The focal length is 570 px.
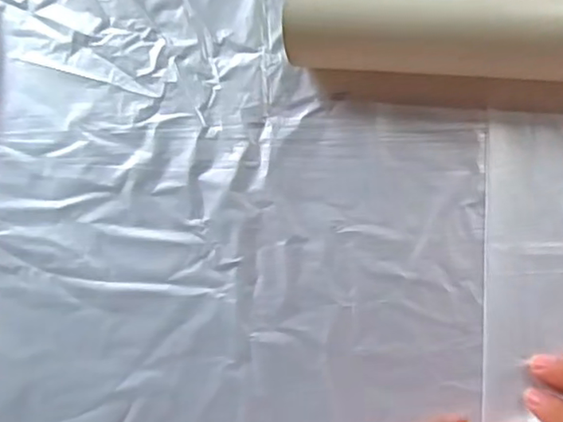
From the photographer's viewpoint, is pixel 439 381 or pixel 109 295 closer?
pixel 439 381

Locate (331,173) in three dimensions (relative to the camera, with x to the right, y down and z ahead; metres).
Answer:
(0.030, -0.019, 0.324)

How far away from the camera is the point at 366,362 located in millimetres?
293

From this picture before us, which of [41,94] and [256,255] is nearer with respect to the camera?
[256,255]

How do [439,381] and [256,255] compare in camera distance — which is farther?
[256,255]

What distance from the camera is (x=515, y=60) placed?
27.2cm

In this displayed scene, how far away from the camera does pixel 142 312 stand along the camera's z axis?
0.349 m

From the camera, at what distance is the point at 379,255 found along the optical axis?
1.005ft

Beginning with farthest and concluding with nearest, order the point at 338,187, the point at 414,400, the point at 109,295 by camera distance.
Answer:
the point at 109,295, the point at 338,187, the point at 414,400

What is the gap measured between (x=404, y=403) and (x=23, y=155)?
0.272m

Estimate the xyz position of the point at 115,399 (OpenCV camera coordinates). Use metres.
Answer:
(-0.095, 0.112, 0.342)

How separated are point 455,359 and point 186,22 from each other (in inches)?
9.74

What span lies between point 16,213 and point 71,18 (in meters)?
0.121

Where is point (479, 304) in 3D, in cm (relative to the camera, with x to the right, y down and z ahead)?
(10.4, 4.9, 28.4)

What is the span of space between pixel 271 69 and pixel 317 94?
0.030 meters

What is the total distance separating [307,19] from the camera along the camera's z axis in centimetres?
30.1

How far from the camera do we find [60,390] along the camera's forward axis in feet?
1.158

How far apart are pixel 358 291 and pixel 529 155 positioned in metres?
0.115

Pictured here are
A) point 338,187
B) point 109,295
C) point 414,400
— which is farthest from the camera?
point 109,295

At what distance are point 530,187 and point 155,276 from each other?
216mm

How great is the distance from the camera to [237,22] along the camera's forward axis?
14.05 inches

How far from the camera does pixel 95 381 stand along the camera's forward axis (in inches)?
13.62

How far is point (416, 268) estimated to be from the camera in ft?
0.979
